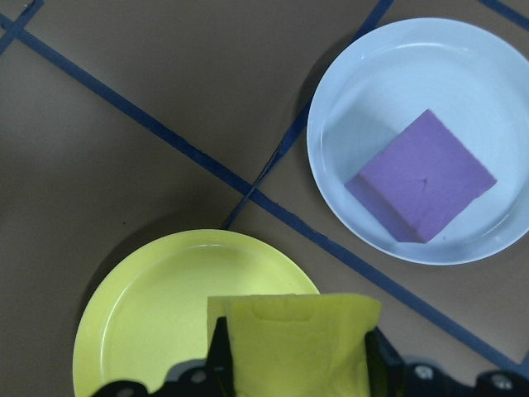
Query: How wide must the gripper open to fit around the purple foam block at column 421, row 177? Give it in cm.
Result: 7.2 centimeters
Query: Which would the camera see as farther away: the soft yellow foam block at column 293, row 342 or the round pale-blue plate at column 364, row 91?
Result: The round pale-blue plate
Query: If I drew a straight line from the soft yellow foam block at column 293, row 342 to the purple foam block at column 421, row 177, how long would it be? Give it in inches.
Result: 5.4 inches
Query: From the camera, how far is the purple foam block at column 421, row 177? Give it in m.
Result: 0.228 meters
